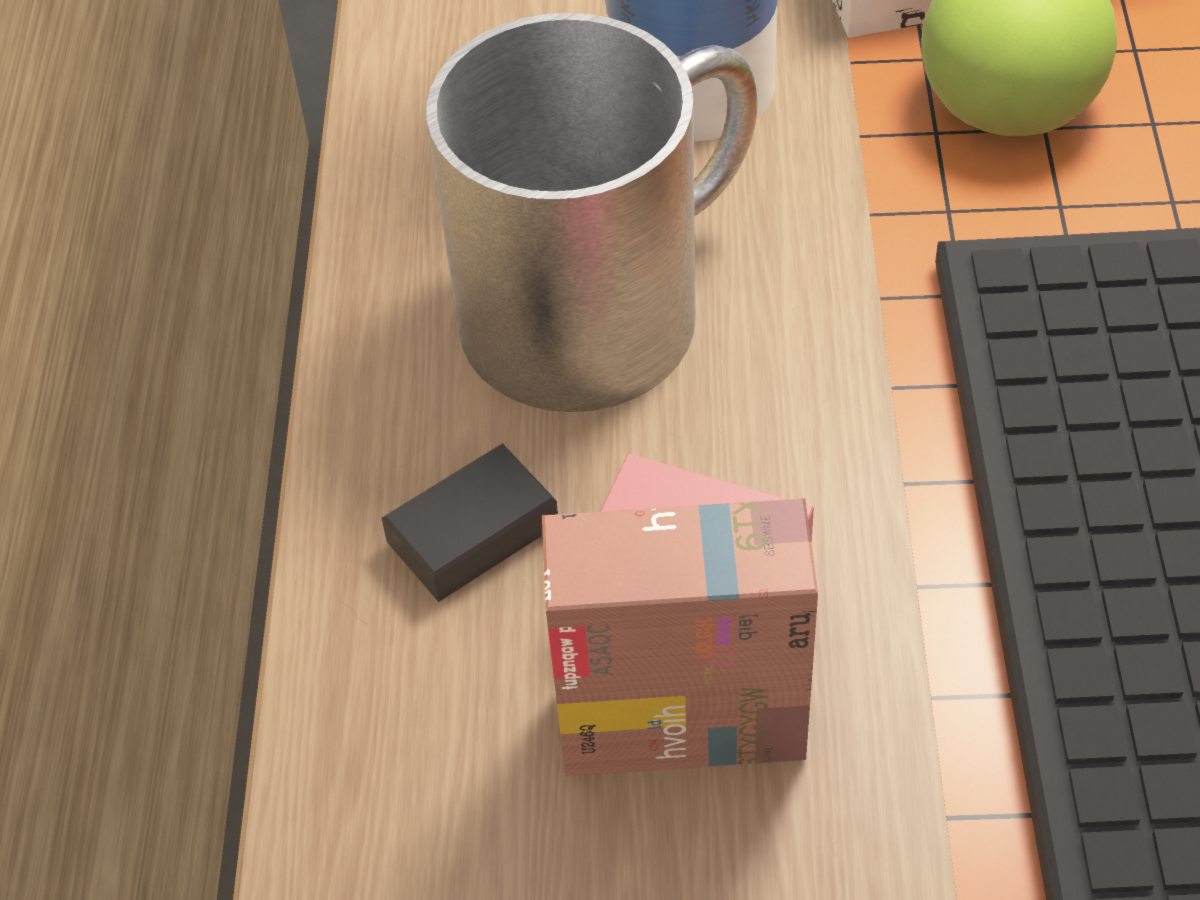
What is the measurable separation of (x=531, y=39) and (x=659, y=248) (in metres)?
0.078

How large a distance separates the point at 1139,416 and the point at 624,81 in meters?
0.189

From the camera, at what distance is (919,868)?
1.856 feet

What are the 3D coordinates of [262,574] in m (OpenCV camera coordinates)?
(-0.286, 0.105, 1.761)

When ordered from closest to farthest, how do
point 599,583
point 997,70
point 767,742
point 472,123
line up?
point 599,583 → point 767,742 → point 472,123 → point 997,70

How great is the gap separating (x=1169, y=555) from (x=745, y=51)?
0.756 feet

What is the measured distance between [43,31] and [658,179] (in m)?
0.704

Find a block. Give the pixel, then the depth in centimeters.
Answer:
[469, 521], 62.4 centimeters

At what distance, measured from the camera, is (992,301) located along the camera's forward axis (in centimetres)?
66.4

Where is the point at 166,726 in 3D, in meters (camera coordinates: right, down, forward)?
(-0.300, 0.191, 1.441)

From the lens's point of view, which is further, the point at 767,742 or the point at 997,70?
the point at 997,70

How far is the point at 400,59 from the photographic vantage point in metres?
0.771

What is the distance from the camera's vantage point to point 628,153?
0.672 meters

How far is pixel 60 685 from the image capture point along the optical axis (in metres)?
1.197

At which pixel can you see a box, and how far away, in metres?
(681, 634), 0.530 metres

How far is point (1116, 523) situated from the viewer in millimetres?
610

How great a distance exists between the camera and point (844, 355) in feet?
2.217

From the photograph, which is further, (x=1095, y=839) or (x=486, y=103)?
(x=486, y=103)

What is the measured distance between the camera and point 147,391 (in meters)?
1.412
